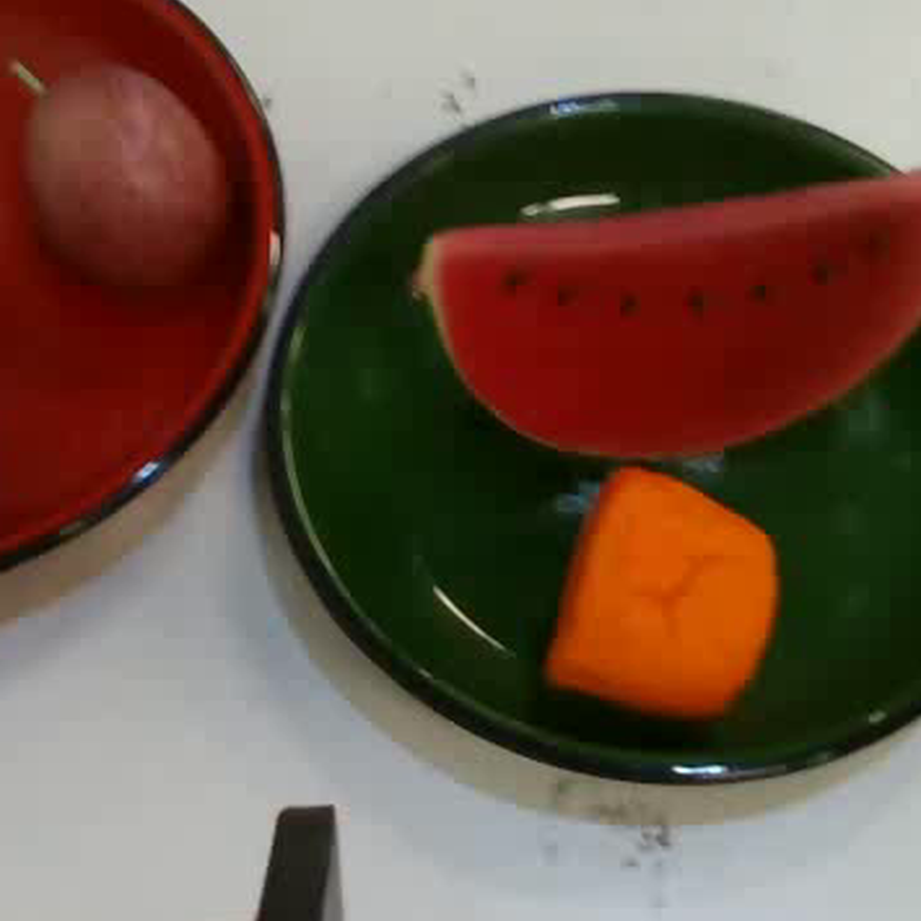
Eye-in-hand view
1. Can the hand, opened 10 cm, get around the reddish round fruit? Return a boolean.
True
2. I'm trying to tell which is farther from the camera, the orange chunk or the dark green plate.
The dark green plate
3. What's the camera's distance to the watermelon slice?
42.0 cm
